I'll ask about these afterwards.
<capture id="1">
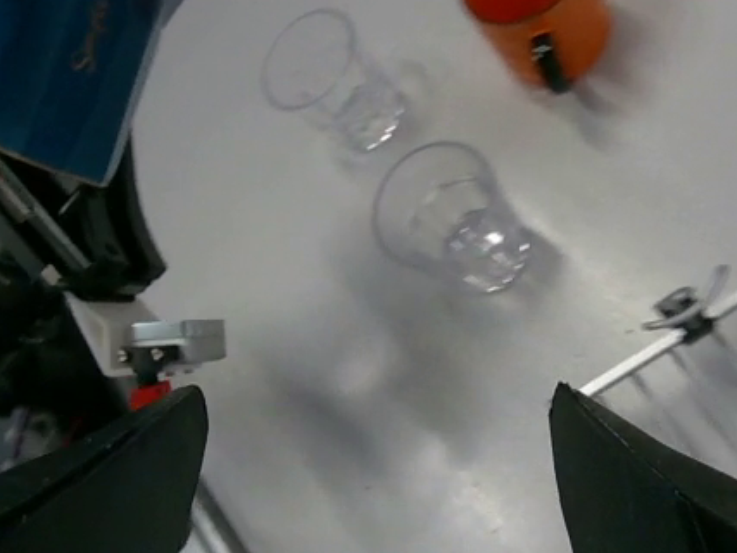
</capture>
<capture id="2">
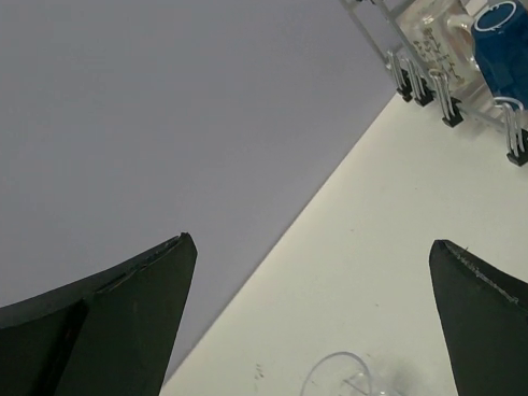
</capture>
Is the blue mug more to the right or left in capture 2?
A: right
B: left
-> A: right
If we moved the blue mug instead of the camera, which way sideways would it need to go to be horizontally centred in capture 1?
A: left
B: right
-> B: right
